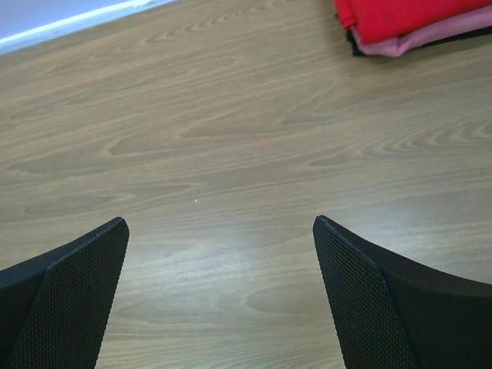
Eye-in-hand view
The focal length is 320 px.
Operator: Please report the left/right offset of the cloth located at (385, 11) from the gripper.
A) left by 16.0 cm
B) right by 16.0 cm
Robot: B) right by 16.0 cm
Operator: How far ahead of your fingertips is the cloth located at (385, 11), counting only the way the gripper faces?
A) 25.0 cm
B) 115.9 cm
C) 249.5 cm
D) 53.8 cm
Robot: A) 25.0 cm
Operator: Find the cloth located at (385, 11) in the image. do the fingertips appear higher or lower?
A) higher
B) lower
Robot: B) lower
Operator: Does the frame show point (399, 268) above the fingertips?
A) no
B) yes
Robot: A) no
